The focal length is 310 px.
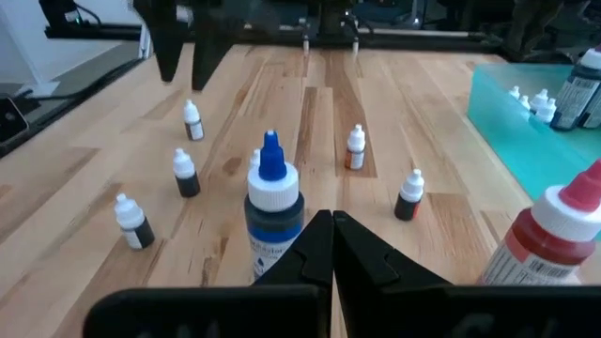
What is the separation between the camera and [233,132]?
0.382 meters

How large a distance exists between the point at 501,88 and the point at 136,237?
0.397m

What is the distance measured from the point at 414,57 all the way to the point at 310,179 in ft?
1.535

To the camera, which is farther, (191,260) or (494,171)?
(494,171)

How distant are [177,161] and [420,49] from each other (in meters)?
0.612

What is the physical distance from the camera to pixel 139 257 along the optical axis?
235mm

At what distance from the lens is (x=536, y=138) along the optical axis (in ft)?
0.927

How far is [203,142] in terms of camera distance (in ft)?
1.198

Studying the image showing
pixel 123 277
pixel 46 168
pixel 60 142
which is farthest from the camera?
pixel 60 142

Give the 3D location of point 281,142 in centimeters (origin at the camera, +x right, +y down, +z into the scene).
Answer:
(-2.9, -3.4, 36.9)

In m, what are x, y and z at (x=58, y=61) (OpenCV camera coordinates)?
(-1.734, -0.766, 2.118)

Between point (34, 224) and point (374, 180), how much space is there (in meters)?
0.309

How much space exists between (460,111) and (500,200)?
192 millimetres

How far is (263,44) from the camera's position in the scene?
0.692m

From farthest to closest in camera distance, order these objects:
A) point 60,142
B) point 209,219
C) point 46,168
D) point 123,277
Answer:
1. point 60,142
2. point 46,168
3. point 209,219
4. point 123,277

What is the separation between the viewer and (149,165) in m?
0.326

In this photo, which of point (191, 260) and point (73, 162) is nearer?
point (191, 260)

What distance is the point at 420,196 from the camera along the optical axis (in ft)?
0.843

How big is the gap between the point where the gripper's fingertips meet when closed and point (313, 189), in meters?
0.192

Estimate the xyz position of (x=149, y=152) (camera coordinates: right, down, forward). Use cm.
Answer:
(-17.7, -2.1, 34.5)

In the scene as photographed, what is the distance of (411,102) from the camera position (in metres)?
0.463

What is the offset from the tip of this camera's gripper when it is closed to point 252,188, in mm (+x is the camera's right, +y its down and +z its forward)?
(-39, -9, 52)

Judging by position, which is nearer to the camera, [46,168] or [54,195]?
[54,195]

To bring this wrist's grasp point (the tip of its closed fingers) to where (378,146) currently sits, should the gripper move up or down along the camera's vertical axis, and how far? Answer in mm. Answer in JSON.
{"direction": "up", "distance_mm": 47}

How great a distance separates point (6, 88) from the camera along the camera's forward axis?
79.06 inches

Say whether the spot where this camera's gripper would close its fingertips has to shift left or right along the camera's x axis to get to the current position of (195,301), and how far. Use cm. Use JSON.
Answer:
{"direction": "left", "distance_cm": 2.3}

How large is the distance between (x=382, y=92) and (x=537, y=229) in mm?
372
